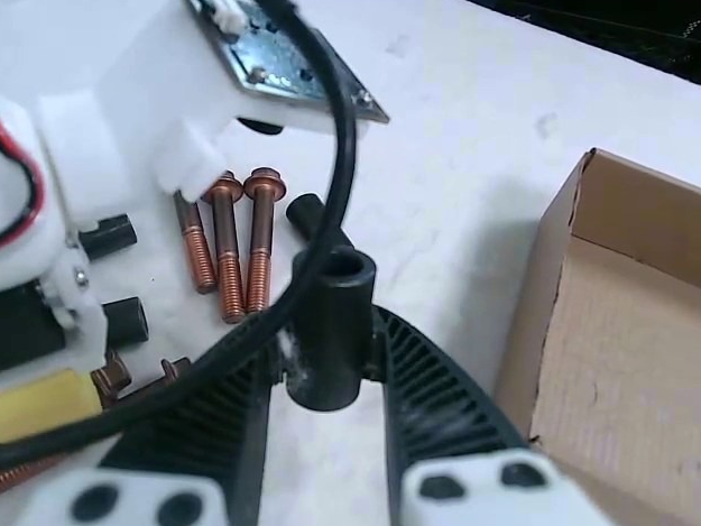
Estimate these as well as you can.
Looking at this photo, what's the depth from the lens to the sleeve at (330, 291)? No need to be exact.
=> It's 12 cm away.
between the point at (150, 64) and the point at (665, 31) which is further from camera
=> The point at (665, 31), it's more distant.
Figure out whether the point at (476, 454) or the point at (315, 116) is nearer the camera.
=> The point at (476, 454), I think.
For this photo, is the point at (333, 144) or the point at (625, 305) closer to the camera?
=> That would be the point at (625, 305).
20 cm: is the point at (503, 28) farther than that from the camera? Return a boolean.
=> True
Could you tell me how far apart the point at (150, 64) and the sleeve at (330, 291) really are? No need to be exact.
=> I get 6 cm.
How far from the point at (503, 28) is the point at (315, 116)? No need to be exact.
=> They're about 35 cm apart.
